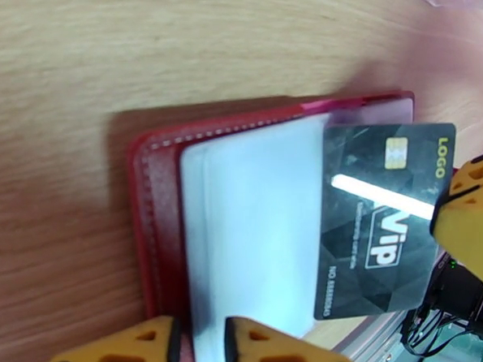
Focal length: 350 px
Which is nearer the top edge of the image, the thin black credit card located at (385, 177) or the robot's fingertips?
The thin black credit card located at (385, 177).

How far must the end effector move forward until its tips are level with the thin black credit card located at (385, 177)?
0.036 metres.

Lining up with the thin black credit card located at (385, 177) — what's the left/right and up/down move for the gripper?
Right: 0.066 metres, up: 0.029 metres.

